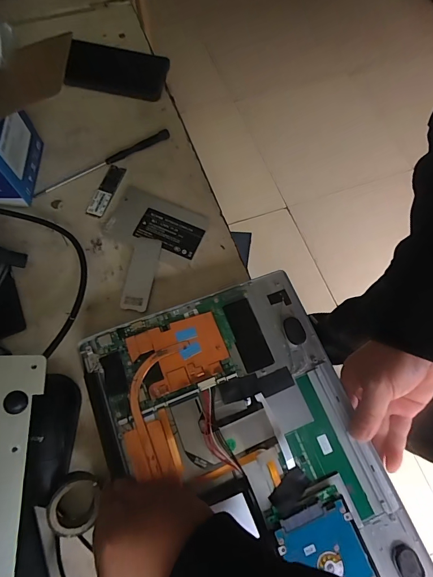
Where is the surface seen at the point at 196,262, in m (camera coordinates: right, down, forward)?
(-0.023, -0.030, 0.405)

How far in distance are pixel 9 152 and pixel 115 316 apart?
203 mm

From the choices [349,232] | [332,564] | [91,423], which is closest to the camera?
[332,564]

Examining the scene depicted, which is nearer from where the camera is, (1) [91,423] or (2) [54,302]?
(1) [91,423]

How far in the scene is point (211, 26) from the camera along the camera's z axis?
46.27 inches

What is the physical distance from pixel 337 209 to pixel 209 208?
112.1 cm

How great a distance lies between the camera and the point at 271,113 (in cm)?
171.3

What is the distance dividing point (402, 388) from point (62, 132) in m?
0.478

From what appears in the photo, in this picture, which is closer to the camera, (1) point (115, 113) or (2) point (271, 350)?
(2) point (271, 350)

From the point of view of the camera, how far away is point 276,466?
1.037 ft

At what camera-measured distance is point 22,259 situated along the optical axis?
1.232 feet

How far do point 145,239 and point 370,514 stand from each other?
0.353m

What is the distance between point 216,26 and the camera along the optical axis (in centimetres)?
119.1

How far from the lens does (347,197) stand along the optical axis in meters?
1.399

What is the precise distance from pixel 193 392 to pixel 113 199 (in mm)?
250

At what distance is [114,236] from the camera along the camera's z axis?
40.8cm

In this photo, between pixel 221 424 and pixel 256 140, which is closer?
pixel 221 424

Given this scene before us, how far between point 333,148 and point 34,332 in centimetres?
175.2

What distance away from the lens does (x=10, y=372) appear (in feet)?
0.926

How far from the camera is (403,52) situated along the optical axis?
1.757m

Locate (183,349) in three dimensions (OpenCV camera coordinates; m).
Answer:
(-0.032, 0.059, 0.340)

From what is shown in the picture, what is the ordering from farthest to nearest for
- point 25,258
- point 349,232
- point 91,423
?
1. point 349,232
2. point 25,258
3. point 91,423

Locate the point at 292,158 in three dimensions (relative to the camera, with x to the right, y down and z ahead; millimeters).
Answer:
(392, -672, 1800)
